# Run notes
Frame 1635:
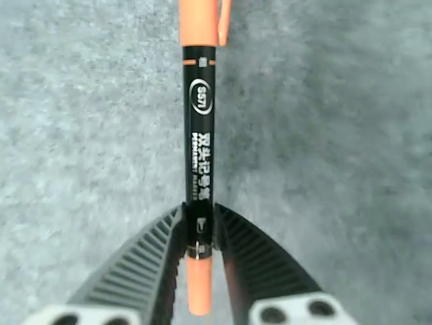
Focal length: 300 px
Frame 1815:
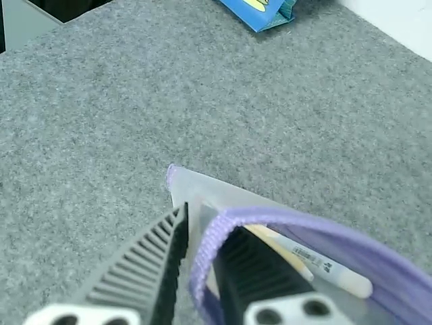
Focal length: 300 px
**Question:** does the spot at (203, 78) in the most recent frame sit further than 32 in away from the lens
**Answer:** No

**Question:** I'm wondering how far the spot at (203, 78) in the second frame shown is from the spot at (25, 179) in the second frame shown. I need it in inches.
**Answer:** Around 9.1 in

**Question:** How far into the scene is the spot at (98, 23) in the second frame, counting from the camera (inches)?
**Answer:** Around 16.4 in

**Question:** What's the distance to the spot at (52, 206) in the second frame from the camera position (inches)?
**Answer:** Around 11.7 in

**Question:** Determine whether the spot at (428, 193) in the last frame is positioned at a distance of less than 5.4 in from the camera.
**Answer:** No

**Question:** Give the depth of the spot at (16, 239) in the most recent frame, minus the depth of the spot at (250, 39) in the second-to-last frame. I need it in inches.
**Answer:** 5.4 in

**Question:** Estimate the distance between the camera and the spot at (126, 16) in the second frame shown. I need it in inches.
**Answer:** Around 16.8 in

